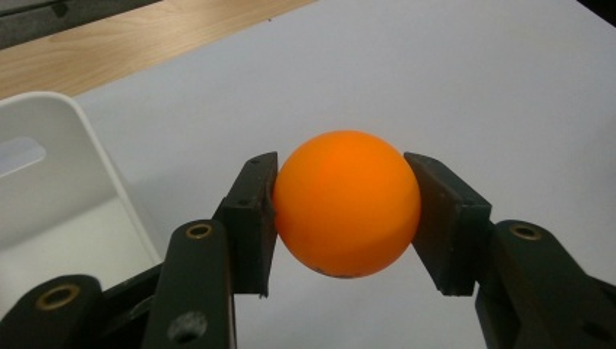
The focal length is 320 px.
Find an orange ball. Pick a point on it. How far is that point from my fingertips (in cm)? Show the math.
Where the fingertips would meet: pixel (336, 180), depth ≈ 11.2 cm
Orange ball: pixel (347, 199), depth ≈ 8.1 cm
Forward = object depth - fingertip depth = 8.1 - 11.2 = -3.1 cm
Right of the fingertips ≈ 0.0 cm
Down from the fingertips ≈ 0.5 cm
Straight-line distance = √(forward² + right² + down²) = √((-3.1)² + 0.0² + 0.5²) = 3.1 cm
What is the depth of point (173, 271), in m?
0.061
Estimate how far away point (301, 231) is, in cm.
8.4
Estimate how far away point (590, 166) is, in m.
0.305
